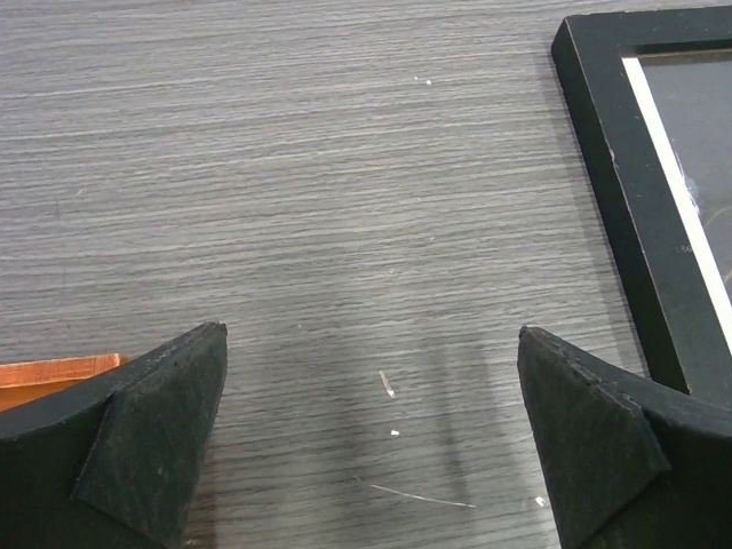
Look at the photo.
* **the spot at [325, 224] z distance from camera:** 21.0 cm.
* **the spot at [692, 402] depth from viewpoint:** 8.8 cm.
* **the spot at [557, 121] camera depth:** 23.0 cm.
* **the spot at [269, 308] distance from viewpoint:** 19.6 cm.
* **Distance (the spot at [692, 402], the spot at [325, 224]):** 15.1 cm.
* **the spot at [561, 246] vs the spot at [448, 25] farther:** The spot at [448, 25].
